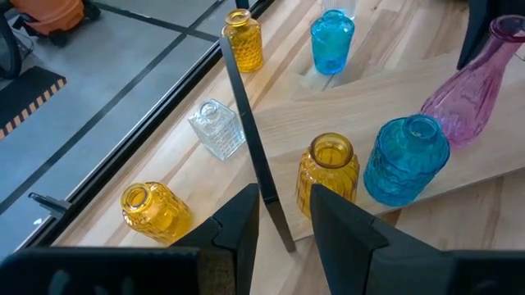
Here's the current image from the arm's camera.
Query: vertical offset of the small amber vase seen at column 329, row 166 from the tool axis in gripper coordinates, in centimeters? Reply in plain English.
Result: The up/down move of the end effector in its own frame that lines it up with the small amber vase seen at column 329, row 166 is 3.2cm down.
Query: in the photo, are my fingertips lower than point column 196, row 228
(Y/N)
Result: N.
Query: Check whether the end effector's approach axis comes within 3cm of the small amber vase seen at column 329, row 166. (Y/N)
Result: N
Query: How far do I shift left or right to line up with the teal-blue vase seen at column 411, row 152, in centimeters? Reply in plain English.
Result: Lining my fingers up with the teal-blue vase seen at column 411, row 152 takes a sideways move of 11.7cm to the right.
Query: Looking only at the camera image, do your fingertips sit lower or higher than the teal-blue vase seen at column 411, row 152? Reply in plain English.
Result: The fingertips are lower in the camera image.
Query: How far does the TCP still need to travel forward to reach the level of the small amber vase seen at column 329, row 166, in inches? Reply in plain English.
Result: The fingertips would draw level with the small amber vase seen at column 329, row 166 after a forward move of 4.1in.
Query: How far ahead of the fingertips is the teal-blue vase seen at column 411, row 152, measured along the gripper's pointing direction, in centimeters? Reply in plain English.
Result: Looking down the gripper's axis, the fingertips are behind the teal-blue vase seen at column 411, row 152 by 11.9cm.
